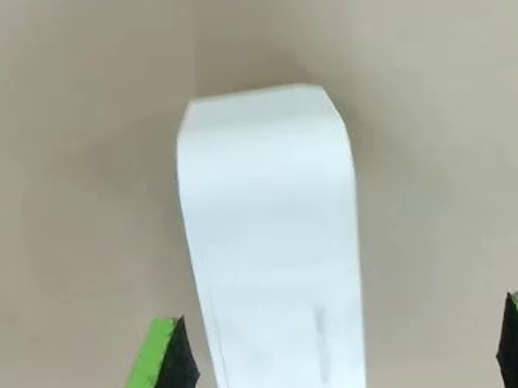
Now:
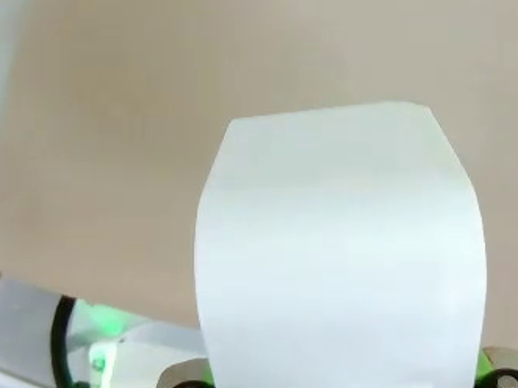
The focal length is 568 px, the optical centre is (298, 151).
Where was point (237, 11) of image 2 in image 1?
hidden
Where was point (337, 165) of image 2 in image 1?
moved
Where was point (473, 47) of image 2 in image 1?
hidden
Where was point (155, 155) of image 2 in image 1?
[52, 358]
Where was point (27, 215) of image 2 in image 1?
out of view
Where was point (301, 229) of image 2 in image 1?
moved
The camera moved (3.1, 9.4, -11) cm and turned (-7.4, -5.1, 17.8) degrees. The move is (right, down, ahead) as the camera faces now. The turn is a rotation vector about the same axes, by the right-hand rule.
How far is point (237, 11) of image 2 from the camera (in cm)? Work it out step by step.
Match in image 1: hidden, so can't triangulate
Estimated depth ≈ 34.7 cm
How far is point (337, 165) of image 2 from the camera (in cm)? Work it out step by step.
Match in image 1: it moved, so can't triangulate
Estimated depth ≈ 9.7 cm
